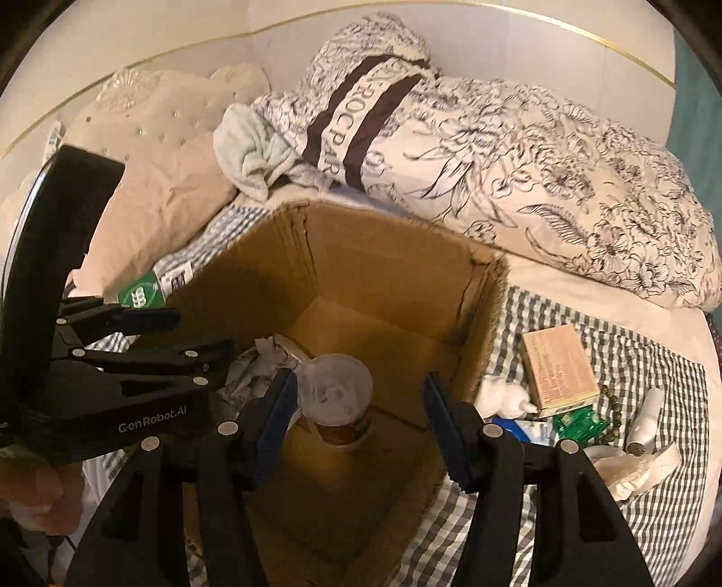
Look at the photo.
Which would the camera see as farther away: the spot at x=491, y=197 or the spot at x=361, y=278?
The spot at x=491, y=197 is farther.
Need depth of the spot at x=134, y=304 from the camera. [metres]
Maybe 0.29 metres.
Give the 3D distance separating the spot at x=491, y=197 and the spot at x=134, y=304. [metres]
Around 0.54 metres, point to point.
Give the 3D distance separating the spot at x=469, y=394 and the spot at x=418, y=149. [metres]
About 0.38 metres apart.
